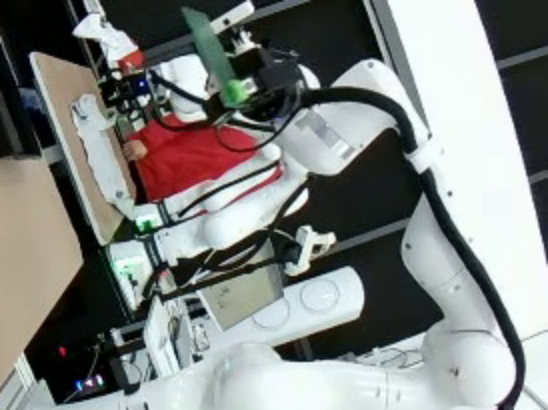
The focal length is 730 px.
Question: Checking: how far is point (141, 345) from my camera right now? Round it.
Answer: 225cm.

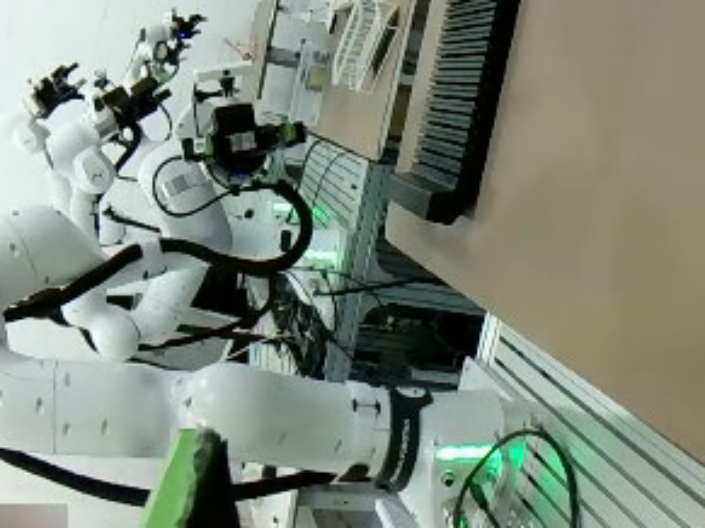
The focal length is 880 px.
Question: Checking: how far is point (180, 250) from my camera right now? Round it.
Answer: 119cm.

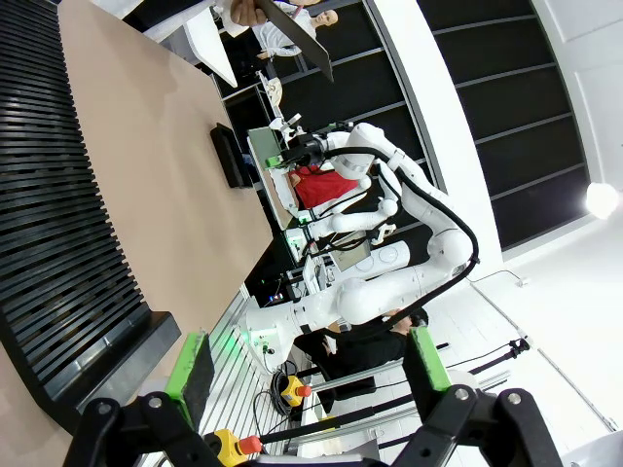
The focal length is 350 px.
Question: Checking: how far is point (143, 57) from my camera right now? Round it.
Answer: 57cm.

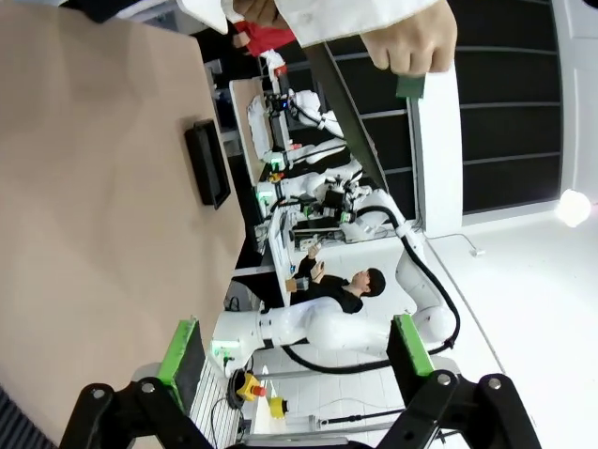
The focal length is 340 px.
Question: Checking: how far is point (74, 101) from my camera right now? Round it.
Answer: 31cm.

